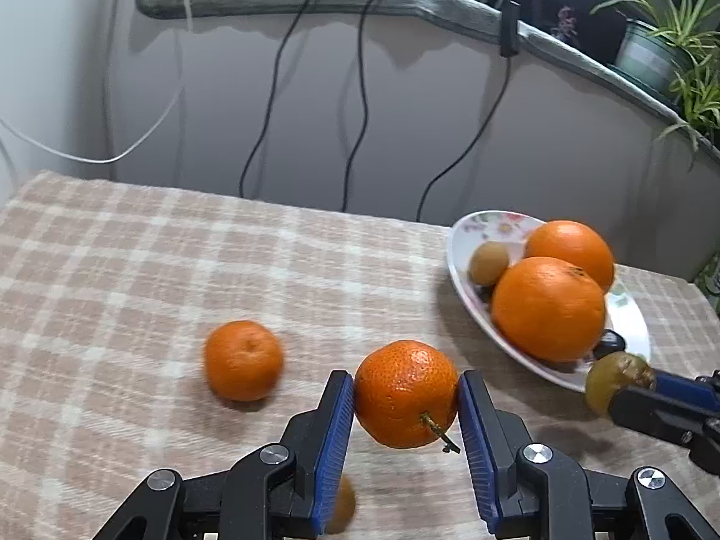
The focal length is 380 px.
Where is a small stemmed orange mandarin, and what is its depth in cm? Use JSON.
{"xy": [406, 393], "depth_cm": 11.2}
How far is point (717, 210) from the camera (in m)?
0.613
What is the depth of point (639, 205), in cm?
57.7
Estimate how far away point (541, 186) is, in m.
0.530
